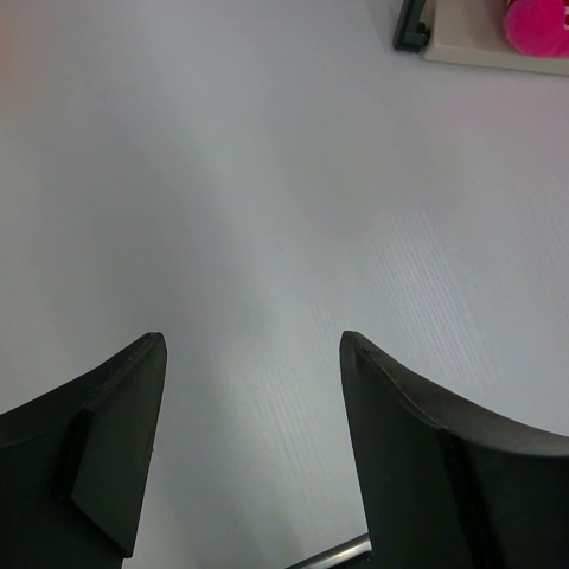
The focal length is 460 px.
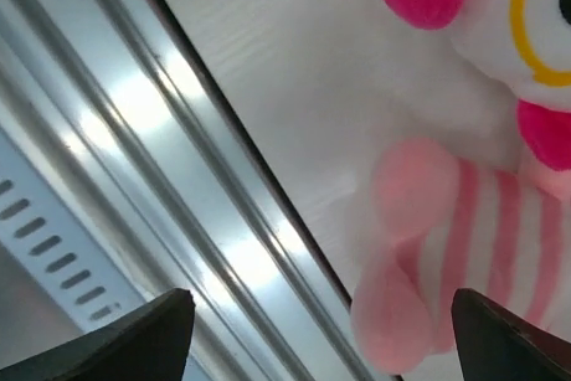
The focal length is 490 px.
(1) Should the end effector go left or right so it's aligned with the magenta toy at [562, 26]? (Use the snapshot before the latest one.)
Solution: Right, that's it.
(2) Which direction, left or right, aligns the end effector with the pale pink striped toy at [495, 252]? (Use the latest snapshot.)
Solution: Right, I think.
